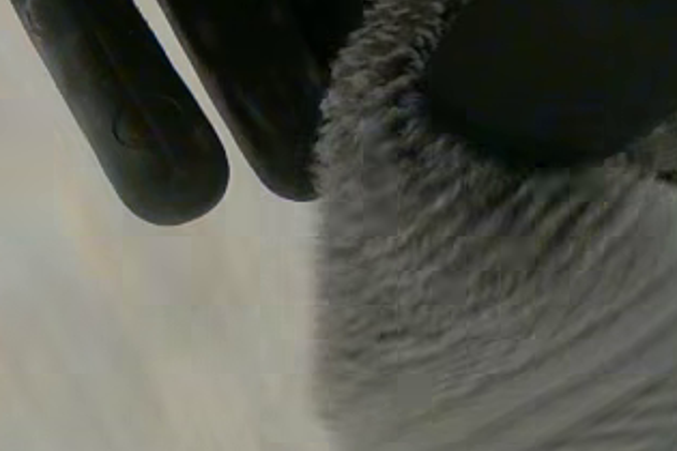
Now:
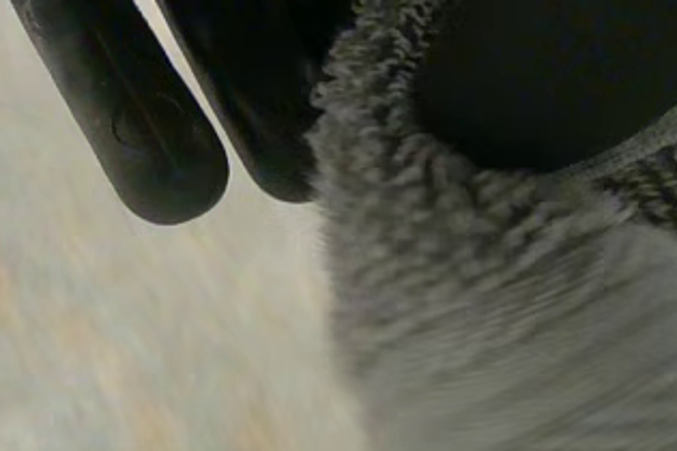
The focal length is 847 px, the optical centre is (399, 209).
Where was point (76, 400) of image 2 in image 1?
[53, 279]
